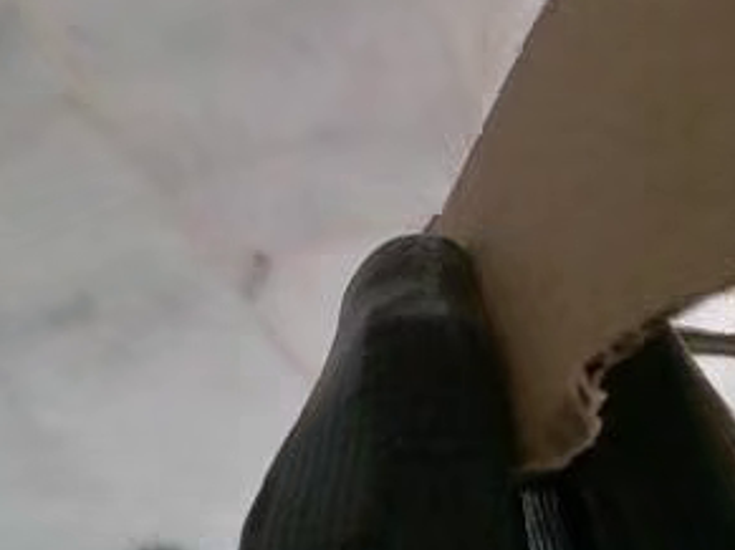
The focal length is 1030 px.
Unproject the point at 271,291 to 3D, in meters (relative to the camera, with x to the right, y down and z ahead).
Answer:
(-0.065, 0.011, 0.682)

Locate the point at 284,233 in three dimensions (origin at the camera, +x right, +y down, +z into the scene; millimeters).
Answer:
(-57, -28, 688)

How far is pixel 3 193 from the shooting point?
0.68 m

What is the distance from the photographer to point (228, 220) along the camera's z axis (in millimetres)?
687

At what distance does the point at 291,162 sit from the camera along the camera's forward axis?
2.288 feet

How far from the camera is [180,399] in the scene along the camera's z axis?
0.67 m

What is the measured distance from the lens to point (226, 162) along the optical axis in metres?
0.69

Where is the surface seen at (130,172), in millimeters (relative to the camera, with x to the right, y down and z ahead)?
(-162, -69, 687)

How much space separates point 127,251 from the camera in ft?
2.23

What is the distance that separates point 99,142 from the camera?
2.263ft

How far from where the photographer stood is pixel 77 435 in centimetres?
66.2

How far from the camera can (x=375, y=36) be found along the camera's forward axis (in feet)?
2.37
